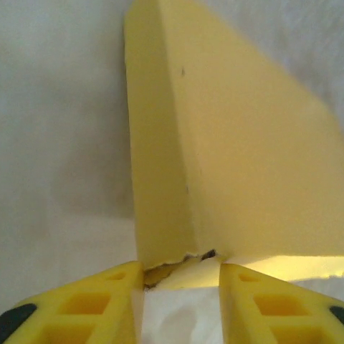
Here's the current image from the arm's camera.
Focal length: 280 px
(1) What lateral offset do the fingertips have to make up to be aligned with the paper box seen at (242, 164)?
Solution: 2.4 cm to the right.
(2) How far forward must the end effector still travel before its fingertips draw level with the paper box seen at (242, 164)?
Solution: 3.6 cm.
